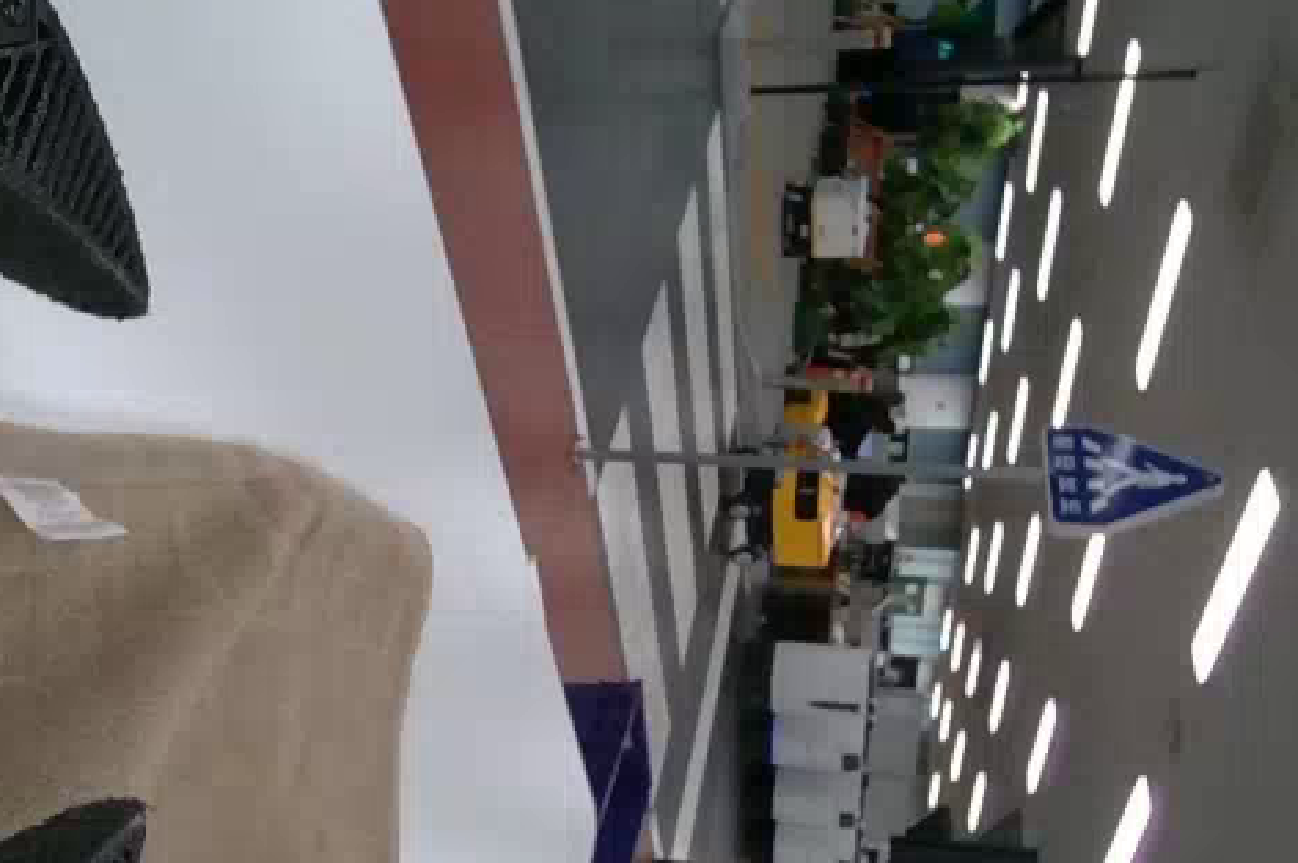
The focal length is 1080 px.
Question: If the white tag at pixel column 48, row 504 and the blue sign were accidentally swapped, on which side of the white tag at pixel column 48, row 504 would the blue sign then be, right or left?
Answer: left

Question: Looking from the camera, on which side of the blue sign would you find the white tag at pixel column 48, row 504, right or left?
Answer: left

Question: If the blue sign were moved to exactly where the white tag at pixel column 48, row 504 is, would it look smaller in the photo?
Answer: no

